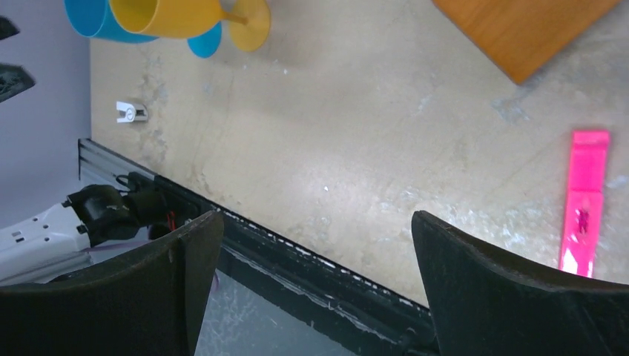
Scrolling through this picture from its lower end, which of the pink clip or the yellow cup do you come across first?
A: the pink clip B: the yellow cup

A

Tap the yellow cup on its side nearest the pink clip. Does it scoot right or left as the camera sees it?
A: left B: right

A

If you tore the picture into two strips with a vertical tear separating the yellow cup from the pink clip, which strip would the yellow cup be on, the left or right strip?
A: right B: left

B

